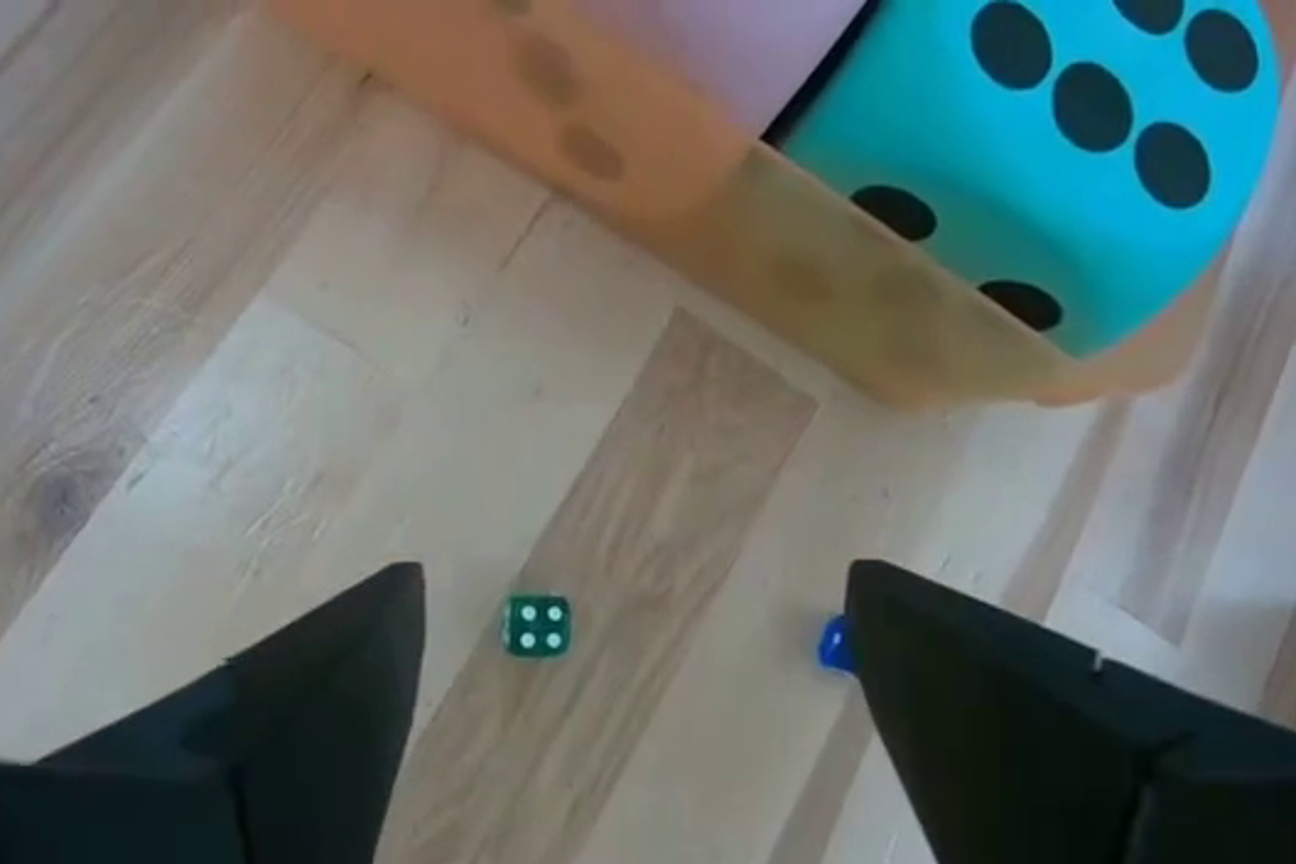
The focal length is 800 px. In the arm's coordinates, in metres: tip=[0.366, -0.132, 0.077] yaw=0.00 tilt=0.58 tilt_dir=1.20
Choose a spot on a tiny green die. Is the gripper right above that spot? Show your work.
Tiny green die: pixel (538, 624)
Where the gripper would land: (546, 594)
Gap right in the image ≈ -0.002 m
Gap up in the image ≈ -0.007 m
Image right, in the arm's axes = (cos(yaw), sin(yaw)) = (cos(0.00), sin(0.00)) = (1.000, 0.000)
Image up, in the arm's axes = (-sin(yaw), cos(yaw)) = (0.000, 1.000)
Move = gap right * image right + gap up * image up = -0.002 * (1.000, 0.000) + (-0.007) * (0.000, 1.000) = (-0.002, -0.007) m
Goal = tip + move = (0.366, -0.132) + (-0.002, -0.007) = (0.364, -0.139) m
Length of the move = sqrt((-0.002)^2 + (-0.007)^2) = 0.007 m
Lined up (within 0.02 m)? 0.007 < 0.02, so yes
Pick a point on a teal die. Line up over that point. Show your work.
Teal die: pixel (1041, 131)
Where the gripper would land: (546, 594)
Gap right in the image ≈ 0.075 m
Gap up in the image ≈ 0.080 m
Image right, in the arm's axes = (cos(yaw), sin(yaw)) = (cos(0.00), sin(0.00)) = (1.000, 0.000)
Image up, in the arm's axes = (-sin(yaw), cos(yaw)) = (0.000, 1.000)
Move = gap right * image right + gap up * image up = 0.075 * (1.000, 0.000) + 0.080 * (0.000, 1.000) = (0.075, 0.080) m
Goal = tip + move = (0.366, -0.132) + (0.075, 0.080) = (0.441, -0.052) m
Length of the move = sqrt(0.075^2 + 0.080^2) = 0.110 m
Lined up before moving (within 0.02 m)? 0.110 >= 0.02, so no
